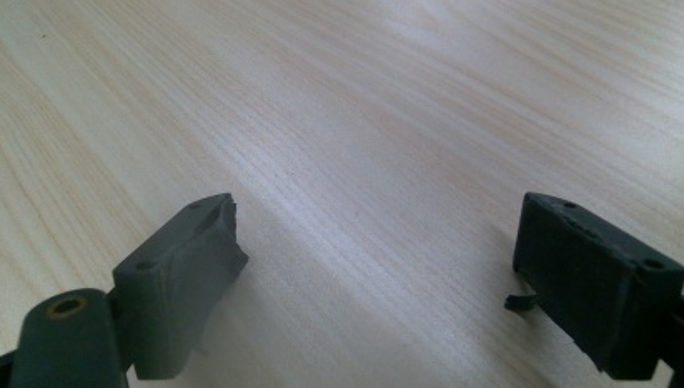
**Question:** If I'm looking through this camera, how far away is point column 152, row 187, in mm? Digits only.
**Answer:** 117

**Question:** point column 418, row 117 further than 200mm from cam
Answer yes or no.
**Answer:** no

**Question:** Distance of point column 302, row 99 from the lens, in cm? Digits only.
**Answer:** 13.5

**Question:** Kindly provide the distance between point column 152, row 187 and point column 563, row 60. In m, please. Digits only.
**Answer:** 0.161

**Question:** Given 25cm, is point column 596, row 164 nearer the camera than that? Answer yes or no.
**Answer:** yes

